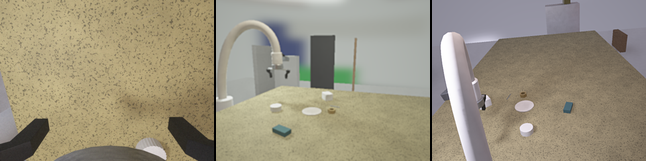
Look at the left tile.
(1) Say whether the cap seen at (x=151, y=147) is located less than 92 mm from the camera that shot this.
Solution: no
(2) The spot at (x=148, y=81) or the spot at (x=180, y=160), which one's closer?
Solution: the spot at (x=148, y=81)
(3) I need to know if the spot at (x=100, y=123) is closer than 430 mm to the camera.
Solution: yes
